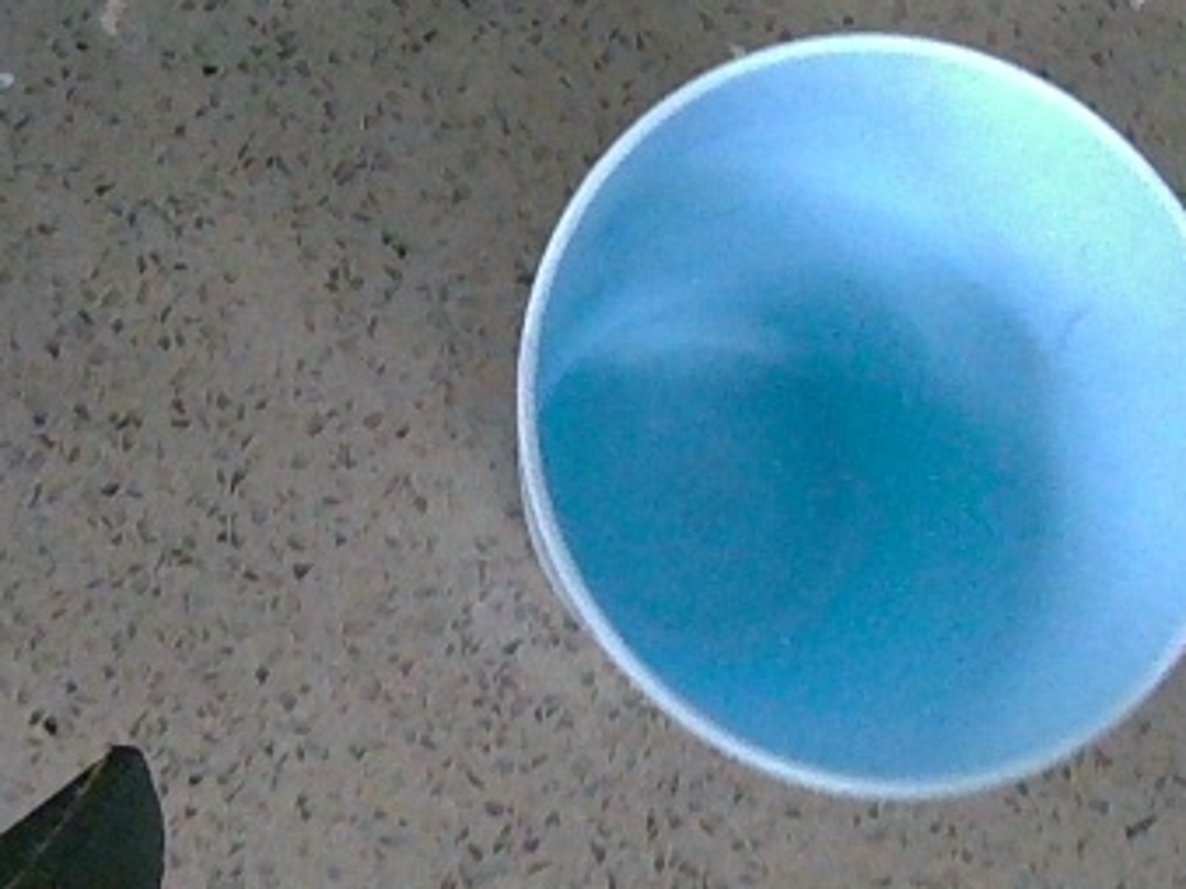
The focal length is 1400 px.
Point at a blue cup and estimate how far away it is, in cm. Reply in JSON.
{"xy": [802, 544], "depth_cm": 21.8}
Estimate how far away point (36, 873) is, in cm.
8.3
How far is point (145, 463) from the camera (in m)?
0.205
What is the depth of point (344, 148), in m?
0.216
